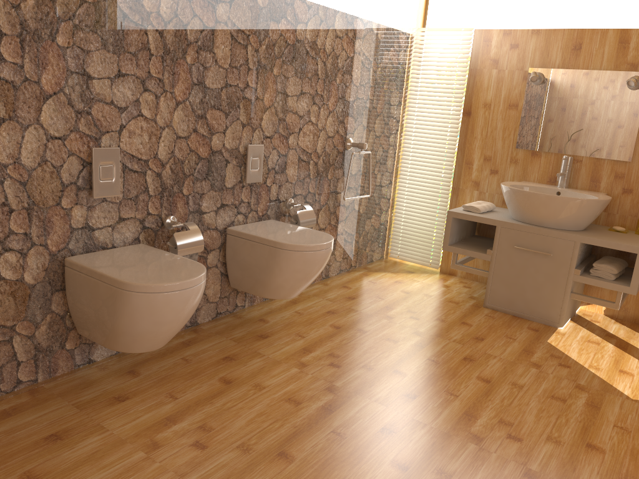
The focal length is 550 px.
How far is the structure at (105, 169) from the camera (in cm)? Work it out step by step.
Endpoints: (106, 147), (107, 197)
Real span ≈ 19.9 cm
Span in the image = √((107 − 106)² + (197 − 147)²) = 50 px
Depth = focal length × real span / span in the image = 550 × 19.9 / 50 = 218.9 cm
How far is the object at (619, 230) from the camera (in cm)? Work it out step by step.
Endpoints: (609, 228), (627, 231)
Real span ≈ 11.1 cm
Span in the image = √((627 − 609)² + (231 − 228)²) = 18 px
Depth = focal length × real span / span in the image = 550 × 11.1 / 18 = 339.2 cm
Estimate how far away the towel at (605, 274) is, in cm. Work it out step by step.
Endpoints: (589, 270), (623, 273)
Real span ≈ 19.7 cm
Span in the image = √((623 − 589)² + (273 − 270)²) = 34 px
Depth = focal length × real span / span in the image = 550 × 19.7 / 34 = 318.7 cm
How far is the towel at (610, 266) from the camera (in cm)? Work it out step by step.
Endpoints: (595, 261), (625, 268)
Real span ≈ 17.9 cm
Span in the image = √((625 − 595)² + (268 − 261)²) = 31 px
Depth = focal length × real span / span in the image = 550 × 17.9 / 31 = 317.6 cm
